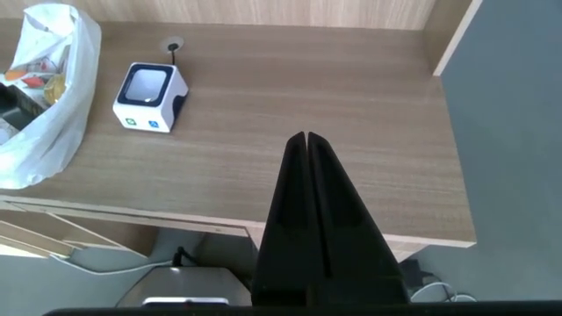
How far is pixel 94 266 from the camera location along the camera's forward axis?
44.03 inches

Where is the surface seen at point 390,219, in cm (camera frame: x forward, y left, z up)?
(43.6, -16.8, -9.4)

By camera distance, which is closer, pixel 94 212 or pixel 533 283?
pixel 94 212

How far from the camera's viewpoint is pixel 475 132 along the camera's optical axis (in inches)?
53.28

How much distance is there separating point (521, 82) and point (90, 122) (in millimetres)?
1919

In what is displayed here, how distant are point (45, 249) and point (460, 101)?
1.93m

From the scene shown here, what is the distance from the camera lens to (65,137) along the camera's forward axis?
49.0 cm

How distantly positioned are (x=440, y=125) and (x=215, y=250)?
917 millimetres

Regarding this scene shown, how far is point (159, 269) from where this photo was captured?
40.07 inches

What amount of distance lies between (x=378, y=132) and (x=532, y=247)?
3.512ft

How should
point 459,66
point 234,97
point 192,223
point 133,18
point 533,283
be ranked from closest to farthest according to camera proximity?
point 192,223
point 234,97
point 133,18
point 533,283
point 459,66

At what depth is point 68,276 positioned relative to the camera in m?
1.10

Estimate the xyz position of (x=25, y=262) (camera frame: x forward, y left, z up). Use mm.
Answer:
(1137, 1018, -424)

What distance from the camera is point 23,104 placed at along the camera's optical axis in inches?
18.34

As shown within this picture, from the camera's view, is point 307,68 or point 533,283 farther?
point 533,283

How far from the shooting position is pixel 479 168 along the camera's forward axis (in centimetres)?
126.3

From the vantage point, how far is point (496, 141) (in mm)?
1326

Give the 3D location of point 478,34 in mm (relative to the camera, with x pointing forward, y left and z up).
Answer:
(1665, -1162, 720)

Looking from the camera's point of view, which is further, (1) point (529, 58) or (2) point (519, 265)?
(1) point (529, 58)

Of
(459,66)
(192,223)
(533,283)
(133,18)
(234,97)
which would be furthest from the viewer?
(459,66)

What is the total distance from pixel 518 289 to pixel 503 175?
468 millimetres

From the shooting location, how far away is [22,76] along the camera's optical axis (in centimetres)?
54.6

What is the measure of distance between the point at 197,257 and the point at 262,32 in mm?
860
